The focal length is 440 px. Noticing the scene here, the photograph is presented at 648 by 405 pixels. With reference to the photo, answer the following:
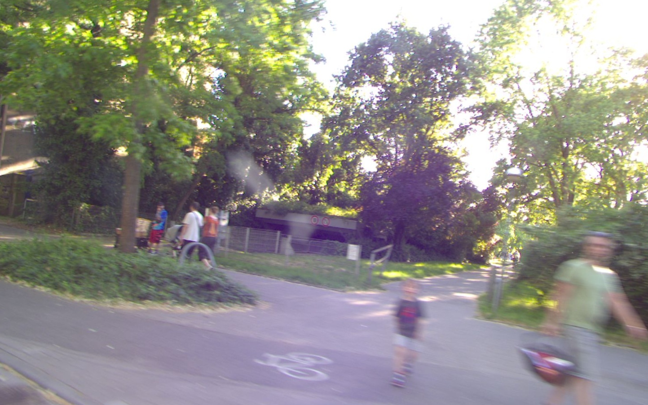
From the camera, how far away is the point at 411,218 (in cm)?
2364

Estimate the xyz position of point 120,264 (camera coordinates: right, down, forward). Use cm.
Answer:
(-386, 115, 868)

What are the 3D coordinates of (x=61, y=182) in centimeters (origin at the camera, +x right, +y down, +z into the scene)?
(-1065, -77, 1891)

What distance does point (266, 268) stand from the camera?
13.1 metres

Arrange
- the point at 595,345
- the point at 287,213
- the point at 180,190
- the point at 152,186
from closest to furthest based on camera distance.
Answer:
the point at 595,345
the point at 152,186
the point at 180,190
the point at 287,213

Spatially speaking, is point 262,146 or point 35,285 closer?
point 35,285

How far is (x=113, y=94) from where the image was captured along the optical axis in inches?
386

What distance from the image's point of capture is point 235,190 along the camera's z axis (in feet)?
86.3

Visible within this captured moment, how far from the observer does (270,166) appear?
30441mm

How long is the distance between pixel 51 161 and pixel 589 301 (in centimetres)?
2085

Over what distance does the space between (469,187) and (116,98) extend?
20.3 meters

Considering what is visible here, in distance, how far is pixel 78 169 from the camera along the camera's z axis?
1895 centimetres

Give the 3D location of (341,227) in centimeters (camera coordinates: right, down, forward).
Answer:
(109, 153, 2728)

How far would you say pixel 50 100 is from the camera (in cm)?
979

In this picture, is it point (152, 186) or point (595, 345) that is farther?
point (152, 186)

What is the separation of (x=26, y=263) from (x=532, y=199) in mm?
48865

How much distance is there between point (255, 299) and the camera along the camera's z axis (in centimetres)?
877

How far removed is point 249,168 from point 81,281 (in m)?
18.5

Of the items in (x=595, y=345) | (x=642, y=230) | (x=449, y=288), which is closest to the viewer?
(x=595, y=345)

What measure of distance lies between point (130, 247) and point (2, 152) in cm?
1754

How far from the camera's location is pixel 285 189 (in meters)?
32.9

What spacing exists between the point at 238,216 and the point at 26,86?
2029 cm
